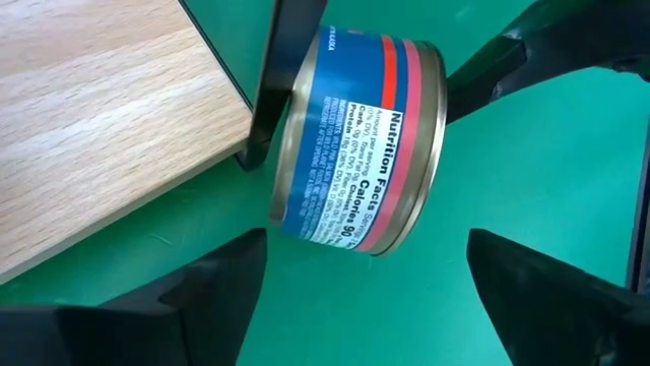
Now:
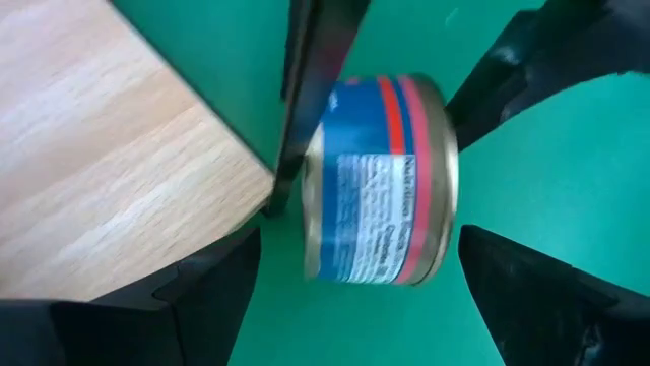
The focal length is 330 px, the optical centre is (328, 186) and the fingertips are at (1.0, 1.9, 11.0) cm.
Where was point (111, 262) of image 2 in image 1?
[64, 169]
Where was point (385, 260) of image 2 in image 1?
[354, 219]
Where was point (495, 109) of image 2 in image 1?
[489, 82]
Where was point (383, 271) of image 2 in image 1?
[350, 231]
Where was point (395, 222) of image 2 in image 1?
[371, 177]
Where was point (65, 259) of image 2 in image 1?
[15, 155]
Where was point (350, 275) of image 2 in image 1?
[316, 229]
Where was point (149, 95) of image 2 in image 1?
[140, 6]
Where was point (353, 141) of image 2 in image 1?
[343, 88]
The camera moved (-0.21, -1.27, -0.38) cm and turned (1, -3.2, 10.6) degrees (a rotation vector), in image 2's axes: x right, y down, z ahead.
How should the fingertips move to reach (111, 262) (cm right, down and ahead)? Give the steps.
Match in image 1: (64, 169)
Lens distortion: small
With the camera's turn undone = (64, 169) rotated by (-1, 3.2, -10.6) degrees = (95, 221)
Parallax in y = 221 - 262 = -41 px
Pixels from centre = 221 - 186 = 35 px
Depth = (focal length × move down - pixels from centre × move ahead) / parallax = (330 × (-1.27) - 35 × (-0.38)) / (-41) = (-419.1 - (-13.3)) / (-41) = -405.8 / (-41) = 9.9 cm
Right of the camera = (x - centre x) × depth / focal length = (111 - 328) × 9.9 / 330 = -6.5 cm
Down from the camera = (y - centre y) × depth / focal length = (262 - 186) × 9.9 / 330 = 2.3 cm
Offset = (right, down, depth) - fingertips = (-6.5, 2.3, 9.9) - (1.0, 1.9, 11.0) = (-7.5, 0.4, -1.1) cm
Between the fingers? no
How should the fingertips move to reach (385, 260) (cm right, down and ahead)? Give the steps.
Match in image 1: (354, 219)
Lens distortion: small
With the camera's turn undone = (354, 219) rotated by (-1, 3.2, -10.6) degrees = (379, 218)
Parallax in y = 218 - 260 = -42 px
Pixels from centre = 218 - 186 = 32 px
Depth = (focal length × move down - pixels from centre × move ahead) / parallax = (330 × (-1.27) - 32 × (-0.38)) / (-42) = (-419.1 - (-12.16)) / (-42) = -406.94 / (-42) = 9.7 cm
Right of the camera = (x - centre x) × depth / focal length = (385 - 328) × 9.7 / 330 = 1.7 cm
Down from the camera = (y - centre y) × depth / focal length = (260 - 186) × 9.7 / 330 = 2.2 cm
Offset = (right, down, depth) - fingertips = (1.7, 2.2, 9.7) - (1.0, 1.9, 11.0) = (0.7, 0.3, -1.3) cm
Between the fingers? yes
